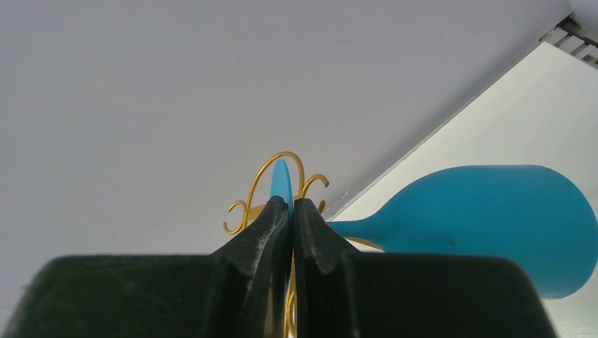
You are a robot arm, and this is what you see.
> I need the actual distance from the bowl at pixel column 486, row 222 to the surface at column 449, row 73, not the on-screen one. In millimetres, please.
I'd say 415 mm.
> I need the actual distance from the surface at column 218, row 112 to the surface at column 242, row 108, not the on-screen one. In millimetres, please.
I'd say 37 mm.
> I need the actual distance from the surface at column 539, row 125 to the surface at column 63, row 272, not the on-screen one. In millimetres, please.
I'd say 537 mm.
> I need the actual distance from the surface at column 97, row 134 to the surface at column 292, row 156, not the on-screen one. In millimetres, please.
I'd say 314 mm.
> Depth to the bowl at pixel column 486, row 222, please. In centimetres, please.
I'd estimate 15.8 cm.
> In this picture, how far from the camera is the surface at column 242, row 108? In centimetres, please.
It's roughly 47.6 cm from the lens.
